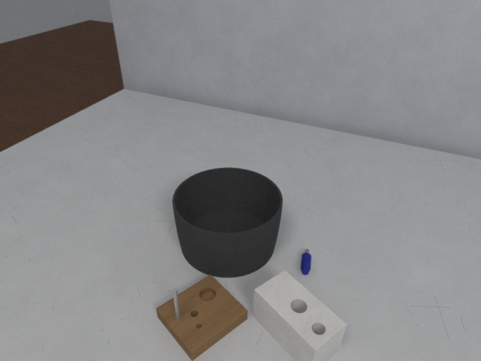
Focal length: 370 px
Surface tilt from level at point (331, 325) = 0 degrees
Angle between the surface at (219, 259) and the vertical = 4 degrees
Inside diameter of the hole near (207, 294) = 1.8 centimeters
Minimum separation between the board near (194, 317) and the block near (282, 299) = 0.7 centimeters
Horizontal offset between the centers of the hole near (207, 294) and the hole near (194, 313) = 2.7 centimeters
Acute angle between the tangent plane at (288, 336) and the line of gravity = 0 degrees
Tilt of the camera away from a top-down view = 55 degrees
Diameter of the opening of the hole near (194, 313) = 0.8 centimeters
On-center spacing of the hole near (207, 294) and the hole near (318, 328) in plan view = 12.1 centimeters
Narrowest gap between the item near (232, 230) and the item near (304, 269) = 3.4 centimeters
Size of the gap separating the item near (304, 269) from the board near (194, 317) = 8.8 centimeters
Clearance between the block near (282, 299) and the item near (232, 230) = 4.2 centimeters
